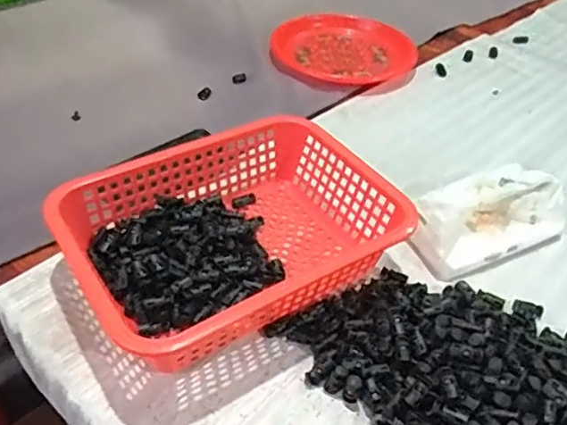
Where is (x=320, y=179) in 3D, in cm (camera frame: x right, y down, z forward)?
(4.0, -3.6, 62.7)

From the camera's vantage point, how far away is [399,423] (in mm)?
448

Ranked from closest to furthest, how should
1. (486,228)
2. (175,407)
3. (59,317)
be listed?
(175,407)
(59,317)
(486,228)

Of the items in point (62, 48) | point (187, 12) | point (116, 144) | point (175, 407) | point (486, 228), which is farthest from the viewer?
point (187, 12)

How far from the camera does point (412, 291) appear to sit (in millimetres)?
551

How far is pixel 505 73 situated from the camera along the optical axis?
895mm

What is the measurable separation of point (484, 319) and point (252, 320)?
0.207 metres

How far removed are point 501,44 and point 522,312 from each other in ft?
1.923

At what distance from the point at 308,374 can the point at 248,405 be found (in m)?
0.057

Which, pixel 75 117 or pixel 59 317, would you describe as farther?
pixel 75 117

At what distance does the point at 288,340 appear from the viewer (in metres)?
0.516

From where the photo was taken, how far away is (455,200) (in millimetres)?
585

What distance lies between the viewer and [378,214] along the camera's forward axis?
1.885ft

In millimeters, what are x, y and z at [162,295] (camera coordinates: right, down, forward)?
(-108, 74, 513)

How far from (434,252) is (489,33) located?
59.2cm

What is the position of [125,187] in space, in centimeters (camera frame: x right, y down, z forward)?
(-15.3, -2.4, 55.7)

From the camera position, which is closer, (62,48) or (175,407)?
(175,407)

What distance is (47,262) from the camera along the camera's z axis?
556 mm

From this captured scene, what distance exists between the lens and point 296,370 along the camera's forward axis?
1.625 ft

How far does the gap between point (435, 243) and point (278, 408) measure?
0.229 meters

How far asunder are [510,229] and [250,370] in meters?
0.313

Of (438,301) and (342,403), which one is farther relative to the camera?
(438,301)

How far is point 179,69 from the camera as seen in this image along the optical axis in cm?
82.0
